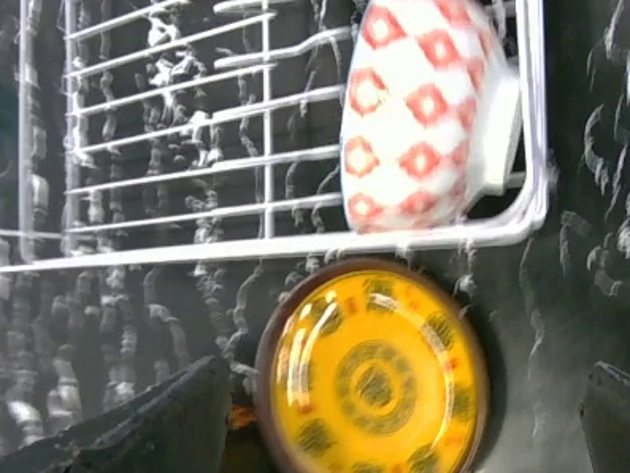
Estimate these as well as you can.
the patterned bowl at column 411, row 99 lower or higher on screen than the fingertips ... higher
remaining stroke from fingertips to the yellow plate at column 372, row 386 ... 117 millimetres
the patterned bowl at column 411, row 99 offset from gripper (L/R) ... 4 millimetres right
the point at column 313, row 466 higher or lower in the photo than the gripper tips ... lower
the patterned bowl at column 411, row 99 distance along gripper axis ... 117 millimetres
